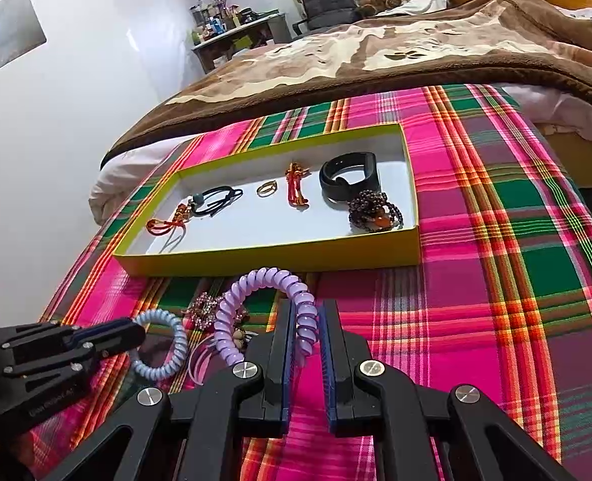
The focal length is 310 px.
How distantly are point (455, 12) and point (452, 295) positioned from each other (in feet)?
6.13

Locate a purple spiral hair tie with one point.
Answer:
[256,291]

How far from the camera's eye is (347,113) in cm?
39.8

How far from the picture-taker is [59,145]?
116.9cm

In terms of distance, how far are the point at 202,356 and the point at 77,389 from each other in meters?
0.09

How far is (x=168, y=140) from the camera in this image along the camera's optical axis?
720mm

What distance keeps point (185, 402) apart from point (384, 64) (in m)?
0.91

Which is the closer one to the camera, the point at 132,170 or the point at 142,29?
the point at 132,170

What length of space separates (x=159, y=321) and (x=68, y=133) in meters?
1.59

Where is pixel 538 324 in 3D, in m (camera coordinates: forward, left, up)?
(0.130, -0.136, -0.049)

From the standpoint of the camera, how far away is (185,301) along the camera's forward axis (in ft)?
0.80

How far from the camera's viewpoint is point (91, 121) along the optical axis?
4.429ft

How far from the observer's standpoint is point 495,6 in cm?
98.2

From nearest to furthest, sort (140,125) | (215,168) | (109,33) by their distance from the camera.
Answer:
(215,168) < (140,125) < (109,33)

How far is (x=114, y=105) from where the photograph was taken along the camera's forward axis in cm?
149.7

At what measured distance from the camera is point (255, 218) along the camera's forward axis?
28.8 cm

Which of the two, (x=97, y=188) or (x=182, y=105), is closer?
(x=97, y=188)

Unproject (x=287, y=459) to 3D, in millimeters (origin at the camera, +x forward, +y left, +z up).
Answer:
(130, 5, -113)
